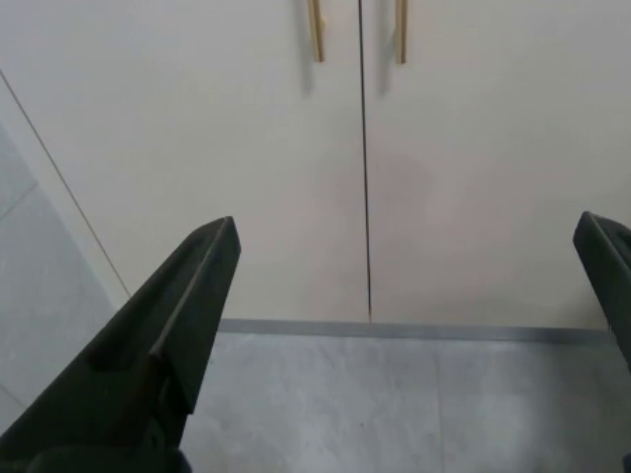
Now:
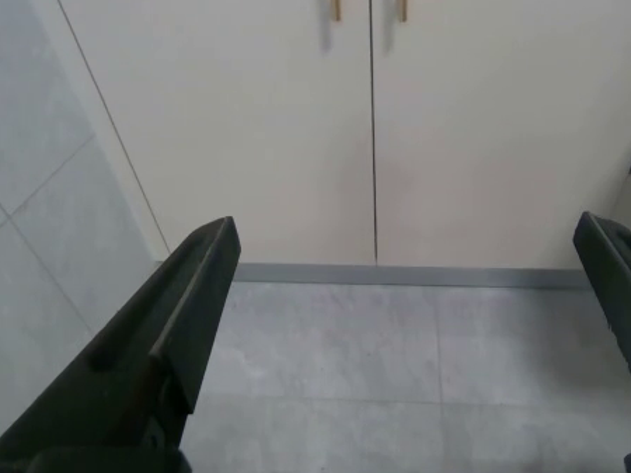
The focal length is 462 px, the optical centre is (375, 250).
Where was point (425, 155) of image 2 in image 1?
[428, 209]
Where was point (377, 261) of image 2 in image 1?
[372, 318]
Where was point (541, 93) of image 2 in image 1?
[568, 143]
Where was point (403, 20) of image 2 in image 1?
[401, 62]
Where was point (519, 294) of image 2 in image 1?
[532, 348]
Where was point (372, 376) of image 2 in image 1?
[365, 453]
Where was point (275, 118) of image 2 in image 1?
[249, 169]
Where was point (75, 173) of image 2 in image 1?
[10, 234]
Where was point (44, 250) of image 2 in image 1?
out of view
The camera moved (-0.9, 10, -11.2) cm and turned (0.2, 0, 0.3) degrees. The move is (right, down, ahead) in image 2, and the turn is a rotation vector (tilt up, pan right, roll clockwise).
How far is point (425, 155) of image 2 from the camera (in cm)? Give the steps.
Same point in image 1: (428, 209)
Lens distortion: small
Without the rotation = (428, 209) rotated by (-0.2, 0, -0.3) degrees = (428, 210)
Disparity in y = 210 - 155 = 55 px
Pixels from centre = 210 - 250 = -40 px
Depth = (focal length × move down - pixels from centre × move ahead) / disparity = (462 × 10 - (-40) × (-11.2)) / 55 = (4620 - 448) / 55 = 4172 / 55 = 75.9 cm
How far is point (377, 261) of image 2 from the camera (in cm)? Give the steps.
Same point in image 1: (372, 318)
Lens distortion: small
Without the rotation = (372, 318) rotated by (-0.2, 0, -0.3) degrees = (372, 320)
Disparity in y = 320 - 261 = 59 px
Pixels from centre = 320 - 250 = 70 px
Depth = (focal length × move down - pixels from centre × move ahead) / disparity = (462 × 10 - 70 × (-11.2)) / 59 = (4620 - (-784)) / 59 = 5404 / 59 = 91.6 cm
